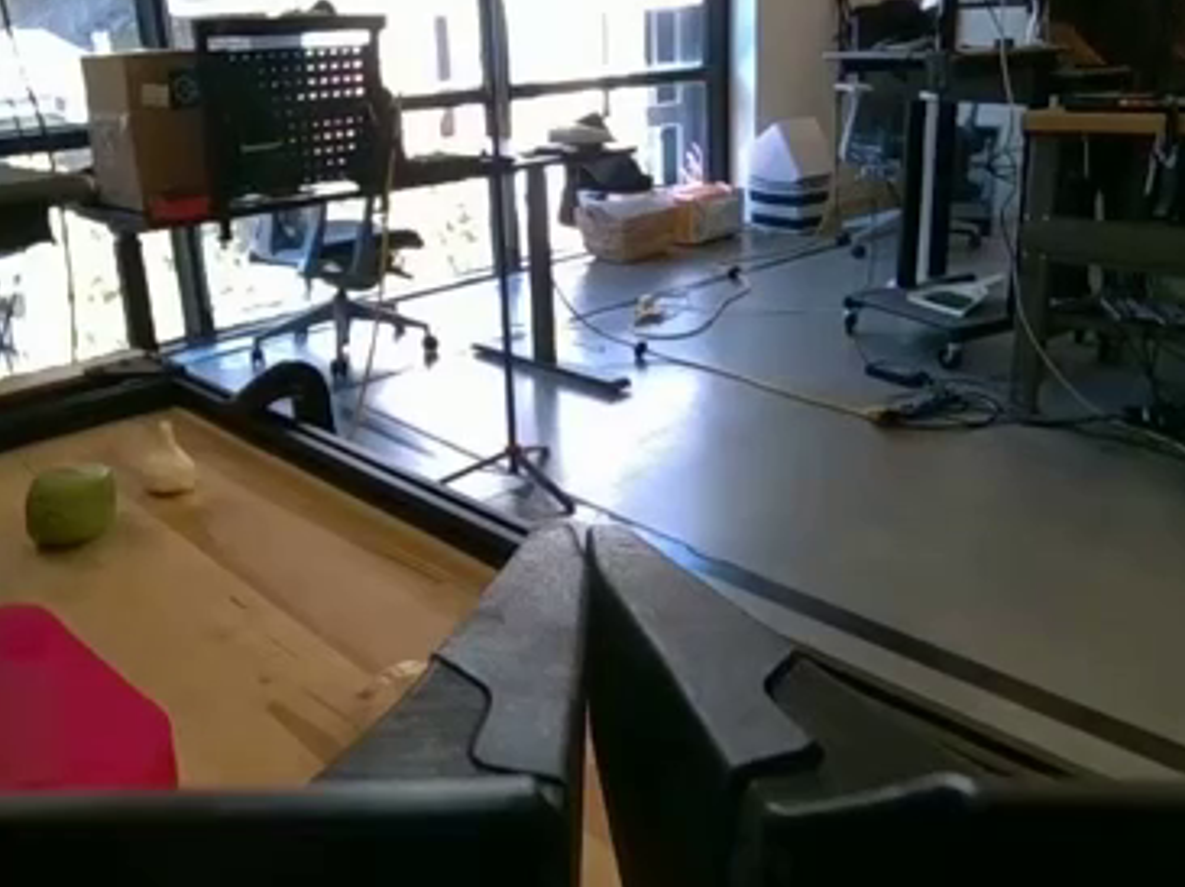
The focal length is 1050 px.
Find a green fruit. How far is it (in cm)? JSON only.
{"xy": [72, 500], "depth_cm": 56.4}
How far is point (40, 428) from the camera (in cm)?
74.1
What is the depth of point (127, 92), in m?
2.306
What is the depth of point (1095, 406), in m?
2.829
